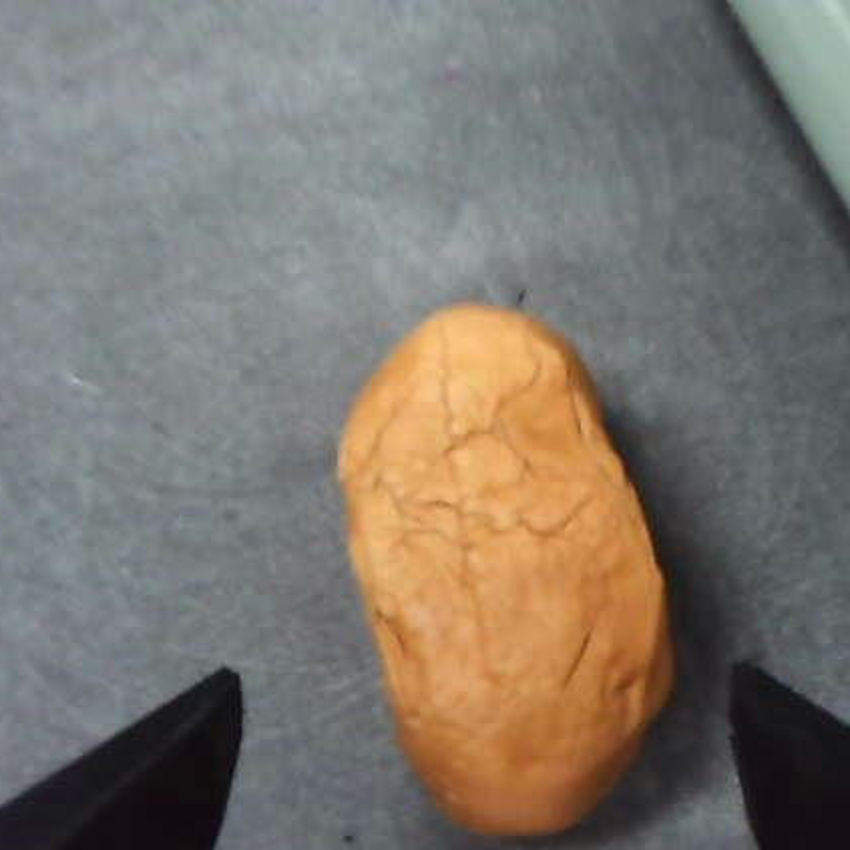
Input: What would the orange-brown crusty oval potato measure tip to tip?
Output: 8.8 cm
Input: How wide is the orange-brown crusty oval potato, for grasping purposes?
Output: 4.6 cm
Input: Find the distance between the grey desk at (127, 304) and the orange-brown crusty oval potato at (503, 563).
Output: 12.4 cm
